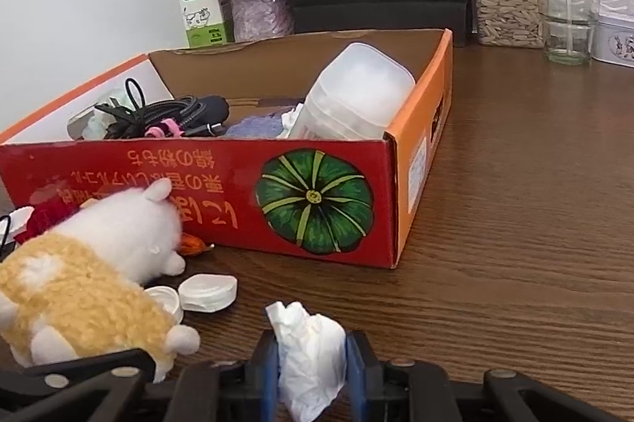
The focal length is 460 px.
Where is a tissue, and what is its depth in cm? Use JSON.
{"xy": [312, 353], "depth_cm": 13.4}
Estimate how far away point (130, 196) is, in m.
0.230
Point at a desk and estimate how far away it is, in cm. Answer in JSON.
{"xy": [592, 248], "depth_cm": 21.7}
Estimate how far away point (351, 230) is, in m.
0.220
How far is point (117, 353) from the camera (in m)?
0.143
